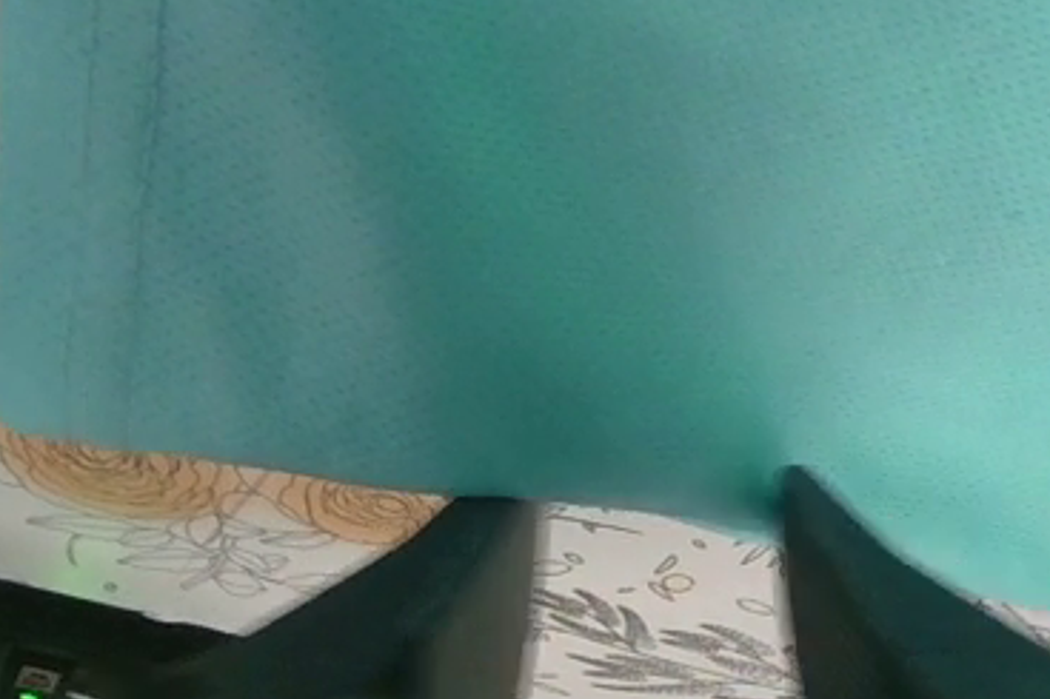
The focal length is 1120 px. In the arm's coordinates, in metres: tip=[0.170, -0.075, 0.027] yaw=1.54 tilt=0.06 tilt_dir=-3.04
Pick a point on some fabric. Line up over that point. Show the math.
Fabric: at (1002, 92)
Going straight down, the gripper lands at: (649, 477)
Offset right in the picture ≈ 0.037 m
Offset up in the picture ≈ 0.055 m
Picture right, in the arm's axes = (cos(yaw), sin(yaw)) = (cos(1.54), sin(1.54)) = (0.031, 1.000)
Picture up, in the arm's axes = (-sin(yaw), cos(yaw)) = (-1.000, 0.031)
Move = offset right × picture right + offset up × picture up = 0.037 × (0.031, 1.000) + 0.055 × (-1.000, 0.031) = (-0.054, 0.039) m
New position = tip + move = (0.170, -0.075) + (-0.054, 0.039) = (0.116, -0.036) m
Length of the move = √((-0.054)² + 0.039²) = 0.067 m
Already lined up (within 0.02 m)? 0.067 ≥ 0.02, so no
